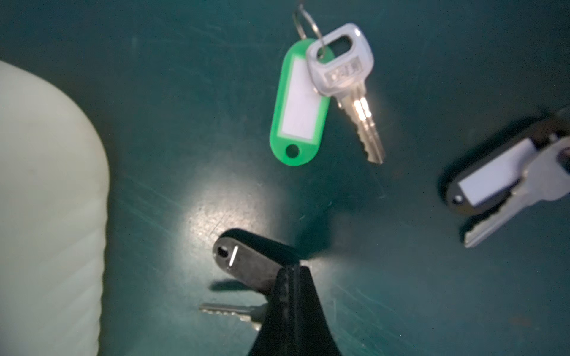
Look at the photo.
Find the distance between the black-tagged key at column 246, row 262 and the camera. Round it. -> 10 centimetres.
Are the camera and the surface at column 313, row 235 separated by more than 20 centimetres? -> No.
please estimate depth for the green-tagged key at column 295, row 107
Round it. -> 8 centimetres.
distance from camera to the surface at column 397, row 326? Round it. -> 11 centimetres.
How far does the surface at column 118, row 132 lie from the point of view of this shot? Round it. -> 10 centimetres.
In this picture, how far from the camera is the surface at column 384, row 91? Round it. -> 8 centimetres.
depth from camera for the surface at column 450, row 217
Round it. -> 9 centimetres.
